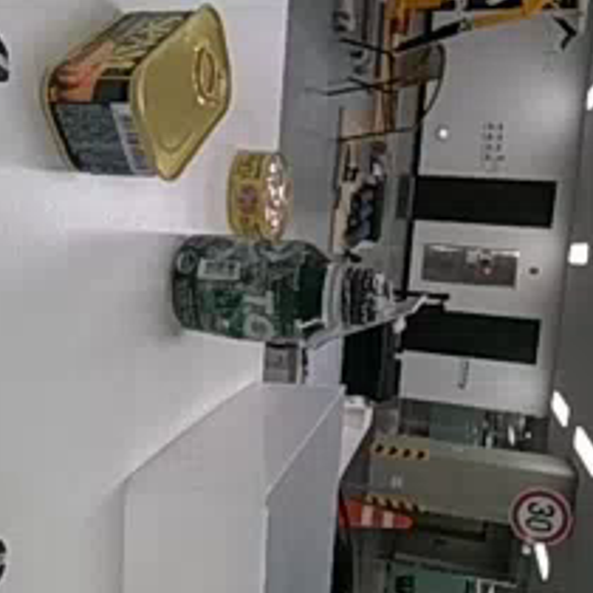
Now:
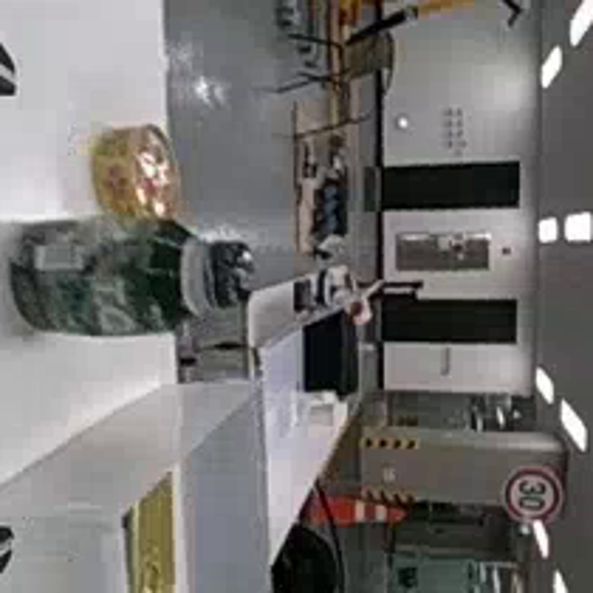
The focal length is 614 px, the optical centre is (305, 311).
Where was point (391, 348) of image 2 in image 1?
[409, 357]
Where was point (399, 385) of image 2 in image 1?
[413, 394]
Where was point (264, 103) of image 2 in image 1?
[313, 105]
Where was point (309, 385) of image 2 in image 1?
[344, 388]
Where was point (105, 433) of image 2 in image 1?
[220, 422]
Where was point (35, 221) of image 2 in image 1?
[191, 234]
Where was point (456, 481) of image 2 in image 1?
[462, 495]
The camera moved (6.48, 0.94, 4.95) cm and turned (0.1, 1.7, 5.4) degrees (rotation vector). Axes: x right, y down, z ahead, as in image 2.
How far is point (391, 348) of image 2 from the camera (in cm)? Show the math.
Same point in image 1: (409, 357)
Lens distortion: small
Corrected for the turn = (409, 357) rotated by (-0.1, -1.7, -5.4) degrees = (394, 349)
Disparity in x = 394 − 391 = 3 px, too small to triangulate
Depth by eye ≈ 942.8 cm
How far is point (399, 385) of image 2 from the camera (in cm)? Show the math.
Same point in image 1: (413, 394)
Lens distortion: small
Corrected for the turn = (413, 394) rotated by (-0.1, -1.7, -5.4) degrees = (402, 385)
Disparity in x = 402 − 399 = 3 px, too small to triangulate
Depth by eye ≈ 936.3 cm
